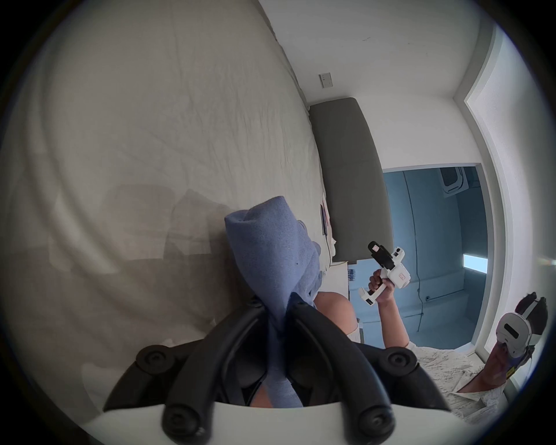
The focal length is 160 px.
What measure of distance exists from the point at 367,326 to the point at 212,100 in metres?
5.484

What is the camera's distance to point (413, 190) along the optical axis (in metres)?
4.187

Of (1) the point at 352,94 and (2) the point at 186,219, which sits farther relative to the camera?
(1) the point at 352,94

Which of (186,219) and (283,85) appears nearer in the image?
(186,219)

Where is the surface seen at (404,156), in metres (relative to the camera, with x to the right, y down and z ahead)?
(1.075, -0.571, 1.060)

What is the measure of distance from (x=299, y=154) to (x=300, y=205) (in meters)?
0.204

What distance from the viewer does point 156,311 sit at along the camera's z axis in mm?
71

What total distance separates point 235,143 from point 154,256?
0.152 metres

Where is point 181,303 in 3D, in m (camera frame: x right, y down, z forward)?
(-0.065, 0.054, 0.090)

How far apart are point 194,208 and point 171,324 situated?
85 millimetres

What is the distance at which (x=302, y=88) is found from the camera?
1.155 m

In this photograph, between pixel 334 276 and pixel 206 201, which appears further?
pixel 334 276

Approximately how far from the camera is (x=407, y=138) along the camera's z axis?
1.043 meters

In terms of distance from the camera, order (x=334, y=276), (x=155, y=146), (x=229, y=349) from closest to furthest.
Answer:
1. (x=229, y=349)
2. (x=155, y=146)
3. (x=334, y=276)

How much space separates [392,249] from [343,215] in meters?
0.460

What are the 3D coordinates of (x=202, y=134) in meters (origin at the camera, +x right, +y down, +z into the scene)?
(-0.069, -0.081, 0.126)

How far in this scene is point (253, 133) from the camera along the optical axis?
224 mm

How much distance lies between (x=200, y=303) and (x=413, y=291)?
5646 millimetres

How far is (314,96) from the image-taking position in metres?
1.259

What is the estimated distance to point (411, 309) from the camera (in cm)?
344.7

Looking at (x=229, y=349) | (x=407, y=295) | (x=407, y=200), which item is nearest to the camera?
(x=229, y=349)

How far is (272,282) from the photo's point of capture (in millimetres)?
90

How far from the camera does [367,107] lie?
3.878ft
